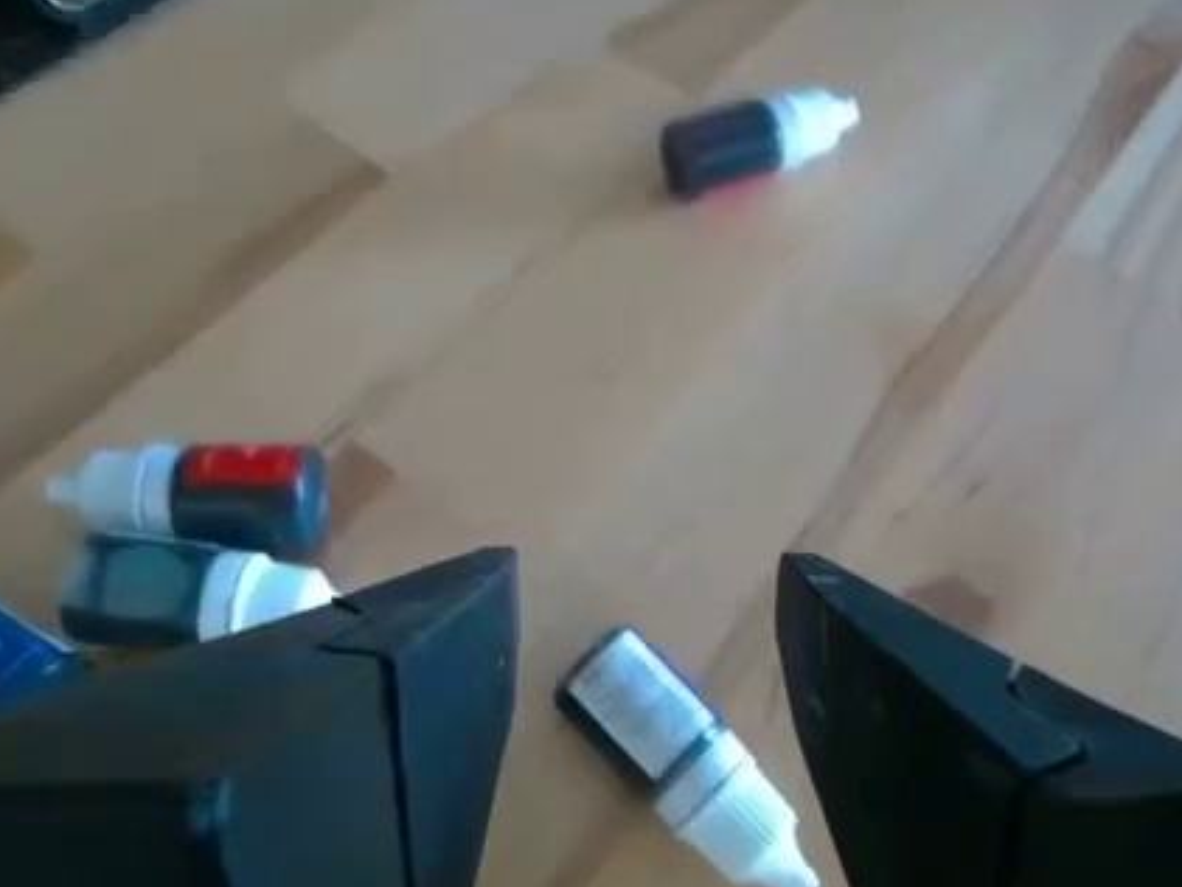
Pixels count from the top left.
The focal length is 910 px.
Suppose the red-labelled vial @ <209, 489> leans over sideways onto the dark vial @ <751, 141>. Which side of the red-labelled vial @ <209, 489> should be propped, right or left, camera's view?
(A) left
(B) right
Answer: (B)
If paint floods the photo upward from the bottom, does the dark vial @ <751, 141> stay clear of it longer than the red-labelled vial @ <209, 489>?
(A) yes
(B) no
Answer: (A)
If the lens is focused on the dark vial @ <751, 141>, should I tell the photographer to turn the focus farther or nearer to sharpen the white-capped vial @ <680, 742>?
(A) farther
(B) nearer
Answer: (B)
If the robot grabbed the dark vial @ <751, 141> when it meant to grab the red-labelled vial @ <209, 489>, did it err to the left or right?
(A) left
(B) right
Answer: (B)
Does the dark vial @ <751, 141> fail to be farther from the lens than the white-capped vial @ <680, 742>?
(A) no
(B) yes
Answer: (A)
